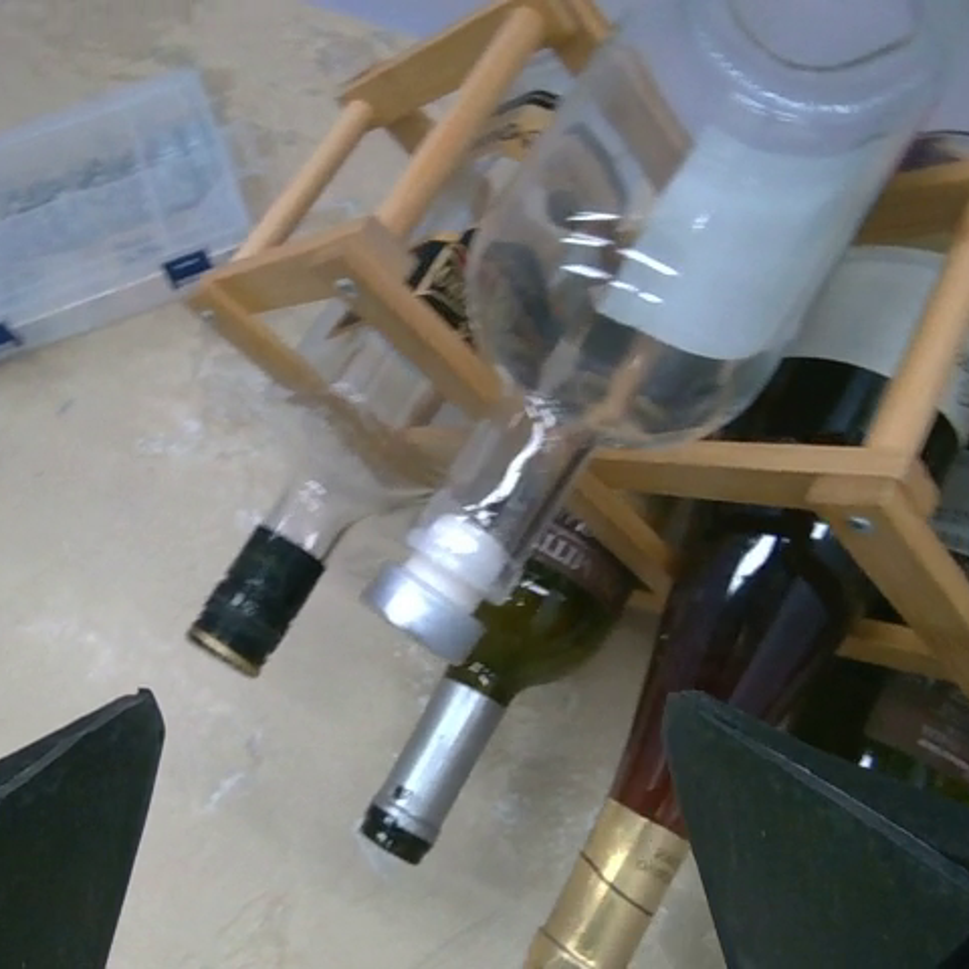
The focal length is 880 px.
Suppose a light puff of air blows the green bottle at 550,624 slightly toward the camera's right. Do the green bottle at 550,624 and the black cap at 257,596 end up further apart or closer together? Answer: further apart
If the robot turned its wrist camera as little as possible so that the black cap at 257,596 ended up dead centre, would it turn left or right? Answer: left
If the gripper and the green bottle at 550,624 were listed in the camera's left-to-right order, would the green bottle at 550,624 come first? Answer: no
